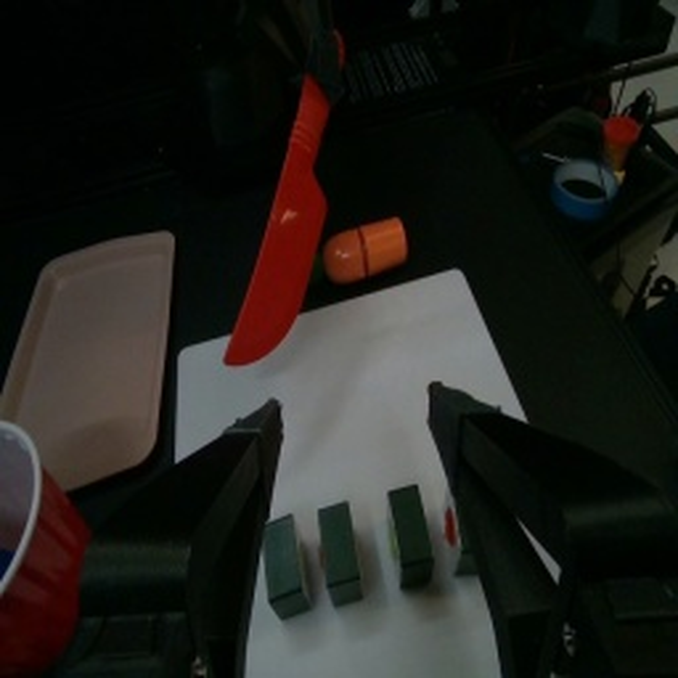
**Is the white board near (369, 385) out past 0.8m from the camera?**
Nope

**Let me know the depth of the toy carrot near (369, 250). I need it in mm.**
Approximately 370mm

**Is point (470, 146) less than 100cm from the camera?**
Yep

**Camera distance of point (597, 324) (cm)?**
Approximately 34.3cm

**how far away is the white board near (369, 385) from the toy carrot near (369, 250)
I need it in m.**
Approximately 0.096m

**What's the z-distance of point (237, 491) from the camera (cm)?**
Approximately 9.5cm

